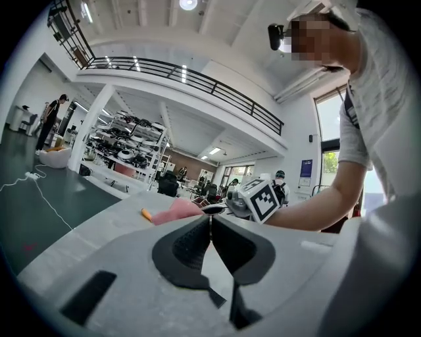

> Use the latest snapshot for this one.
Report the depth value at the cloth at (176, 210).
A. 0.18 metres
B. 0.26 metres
A. 0.18 metres
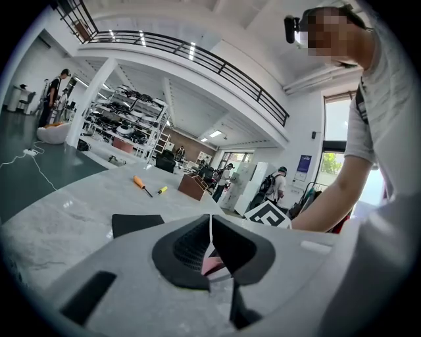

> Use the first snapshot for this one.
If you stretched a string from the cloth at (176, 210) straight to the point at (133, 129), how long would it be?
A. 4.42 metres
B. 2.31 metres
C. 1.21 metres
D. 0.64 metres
B. 2.31 metres
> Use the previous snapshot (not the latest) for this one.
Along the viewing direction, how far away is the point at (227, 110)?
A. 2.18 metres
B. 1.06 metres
A. 2.18 metres
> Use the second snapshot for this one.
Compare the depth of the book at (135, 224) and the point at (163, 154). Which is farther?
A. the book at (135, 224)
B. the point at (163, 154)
B. the point at (163, 154)
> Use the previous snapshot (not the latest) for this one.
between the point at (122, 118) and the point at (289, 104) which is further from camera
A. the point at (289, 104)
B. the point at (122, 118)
A. the point at (289, 104)
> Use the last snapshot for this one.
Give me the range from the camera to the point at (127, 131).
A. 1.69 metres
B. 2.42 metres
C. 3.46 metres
A. 1.69 metres
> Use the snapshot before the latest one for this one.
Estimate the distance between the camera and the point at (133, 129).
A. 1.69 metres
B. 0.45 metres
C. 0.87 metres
A. 1.69 metres
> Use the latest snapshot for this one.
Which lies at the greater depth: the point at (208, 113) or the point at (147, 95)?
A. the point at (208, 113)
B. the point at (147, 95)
A. the point at (208, 113)
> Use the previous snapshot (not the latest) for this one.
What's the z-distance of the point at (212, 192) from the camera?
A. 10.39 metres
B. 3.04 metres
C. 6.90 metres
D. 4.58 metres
D. 4.58 metres
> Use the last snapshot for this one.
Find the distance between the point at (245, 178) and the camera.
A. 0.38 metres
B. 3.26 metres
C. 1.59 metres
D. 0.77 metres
B. 3.26 metres
